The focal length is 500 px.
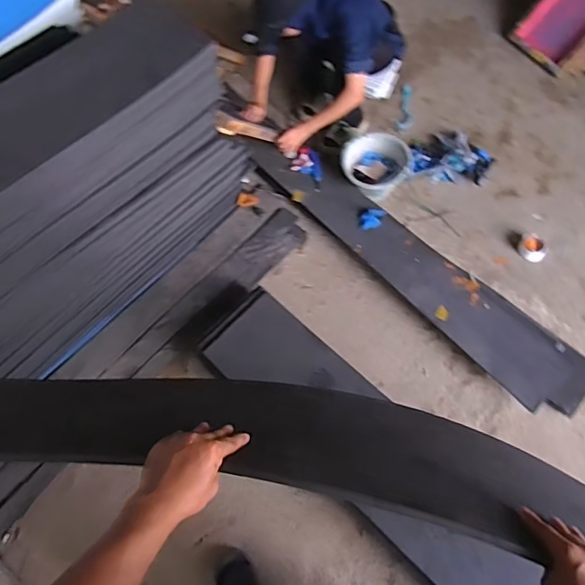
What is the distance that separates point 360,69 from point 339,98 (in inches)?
5.60

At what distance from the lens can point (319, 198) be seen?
1789 mm

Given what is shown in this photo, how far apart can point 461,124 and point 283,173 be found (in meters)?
0.759

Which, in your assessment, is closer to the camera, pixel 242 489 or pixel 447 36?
pixel 242 489

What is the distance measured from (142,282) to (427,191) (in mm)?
1079

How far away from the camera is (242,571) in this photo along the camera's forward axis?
4.326 ft

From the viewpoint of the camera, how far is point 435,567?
126.6 centimetres

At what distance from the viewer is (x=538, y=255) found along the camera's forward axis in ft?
5.523

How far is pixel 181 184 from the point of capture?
5.042ft

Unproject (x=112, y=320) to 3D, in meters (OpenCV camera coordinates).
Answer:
(-0.595, 0.089, 1.678)

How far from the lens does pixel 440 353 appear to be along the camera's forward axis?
1591mm

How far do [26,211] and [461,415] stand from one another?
130.3 centimetres

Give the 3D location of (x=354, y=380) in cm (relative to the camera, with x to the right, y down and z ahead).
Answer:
(18.6, 25.9, 150.6)

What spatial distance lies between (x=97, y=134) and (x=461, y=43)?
1.615 meters

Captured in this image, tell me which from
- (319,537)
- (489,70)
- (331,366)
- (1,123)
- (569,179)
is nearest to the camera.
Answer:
(1,123)

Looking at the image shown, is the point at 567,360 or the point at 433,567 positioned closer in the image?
the point at 433,567

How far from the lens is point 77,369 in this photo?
1631 mm

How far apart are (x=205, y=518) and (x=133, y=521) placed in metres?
0.893

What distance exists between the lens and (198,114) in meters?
1.402

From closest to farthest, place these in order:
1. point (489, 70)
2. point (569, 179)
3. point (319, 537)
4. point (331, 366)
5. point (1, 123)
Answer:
point (1, 123)
point (319, 537)
point (331, 366)
point (569, 179)
point (489, 70)

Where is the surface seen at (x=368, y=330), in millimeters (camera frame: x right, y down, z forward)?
(247, 121, 1636)

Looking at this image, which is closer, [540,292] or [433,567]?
[433,567]

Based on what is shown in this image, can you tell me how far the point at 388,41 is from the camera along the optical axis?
1674 mm
